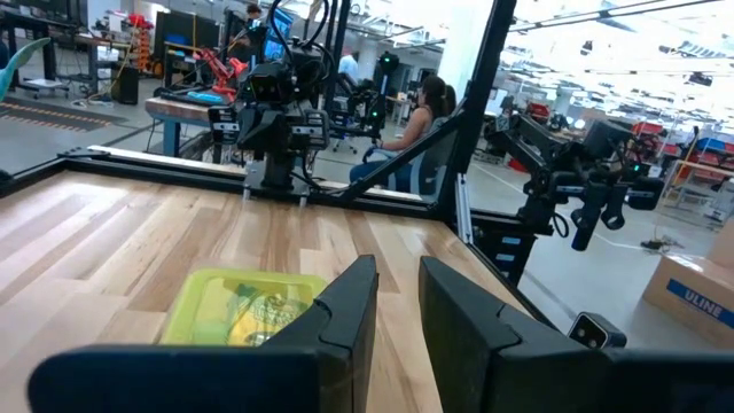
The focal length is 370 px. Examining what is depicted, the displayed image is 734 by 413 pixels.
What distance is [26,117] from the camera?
3639 mm

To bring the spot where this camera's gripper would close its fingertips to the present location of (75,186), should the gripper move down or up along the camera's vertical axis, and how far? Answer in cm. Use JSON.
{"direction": "up", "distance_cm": 5.7}

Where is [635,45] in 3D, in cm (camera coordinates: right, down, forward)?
(327.3, -202.3, 451.1)

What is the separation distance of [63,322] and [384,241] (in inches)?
17.50

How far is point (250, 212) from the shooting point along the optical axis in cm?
64.5

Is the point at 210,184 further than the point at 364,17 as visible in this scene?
No

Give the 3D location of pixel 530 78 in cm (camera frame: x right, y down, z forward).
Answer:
(215.3, -175.9, 494.3)

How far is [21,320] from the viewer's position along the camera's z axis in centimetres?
32.1

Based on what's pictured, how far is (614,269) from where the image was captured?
3.245 m

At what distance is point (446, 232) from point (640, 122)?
5.178 meters

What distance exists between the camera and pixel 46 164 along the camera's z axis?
613mm

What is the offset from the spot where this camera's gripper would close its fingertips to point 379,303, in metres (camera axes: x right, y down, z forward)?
(0.002, 0.097, 0.354)

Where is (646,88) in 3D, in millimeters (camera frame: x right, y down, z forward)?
(3476, -1521, 4614)

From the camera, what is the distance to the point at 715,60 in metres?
4.317

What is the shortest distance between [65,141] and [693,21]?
21.941 feet

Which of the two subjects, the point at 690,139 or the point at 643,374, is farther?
the point at 690,139

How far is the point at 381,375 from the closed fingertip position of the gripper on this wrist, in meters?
0.278

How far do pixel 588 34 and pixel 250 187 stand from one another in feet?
17.618

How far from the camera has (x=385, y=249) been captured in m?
0.622

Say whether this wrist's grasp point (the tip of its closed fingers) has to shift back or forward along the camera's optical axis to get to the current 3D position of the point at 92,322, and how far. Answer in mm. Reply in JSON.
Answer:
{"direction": "forward", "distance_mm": 225}

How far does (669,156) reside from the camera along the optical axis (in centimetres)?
466.0

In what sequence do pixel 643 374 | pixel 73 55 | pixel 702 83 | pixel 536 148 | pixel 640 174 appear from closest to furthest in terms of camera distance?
pixel 643 374
pixel 640 174
pixel 536 148
pixel 702 83
pixel 73 55

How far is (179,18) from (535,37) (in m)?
4.258

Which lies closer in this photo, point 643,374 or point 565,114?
point 643,374

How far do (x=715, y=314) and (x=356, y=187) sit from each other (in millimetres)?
3111

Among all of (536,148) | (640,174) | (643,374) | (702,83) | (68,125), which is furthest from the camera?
(702,83)

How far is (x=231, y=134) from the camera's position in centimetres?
68.9
